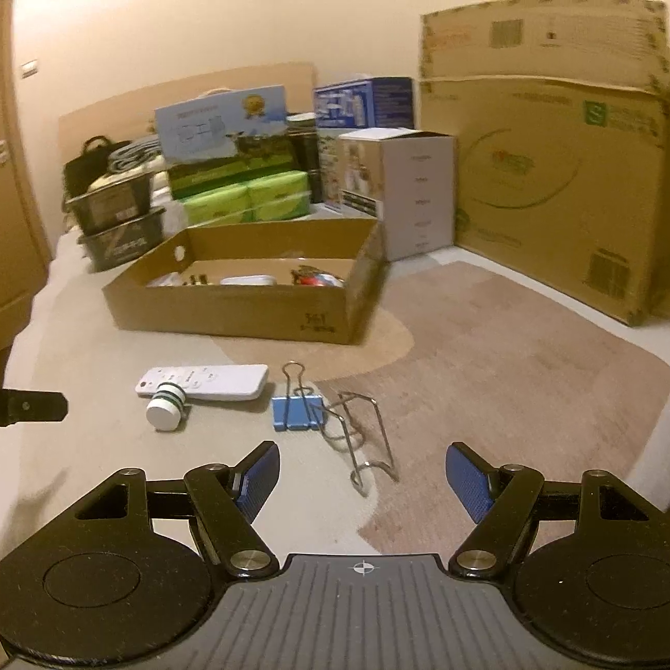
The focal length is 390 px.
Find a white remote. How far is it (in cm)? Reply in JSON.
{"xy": [202, 382], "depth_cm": 33.0}
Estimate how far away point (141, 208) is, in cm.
66.7
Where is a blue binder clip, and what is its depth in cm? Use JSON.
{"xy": [299, 410], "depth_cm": 30.5}
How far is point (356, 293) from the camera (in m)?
0.407
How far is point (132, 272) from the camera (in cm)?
47.2
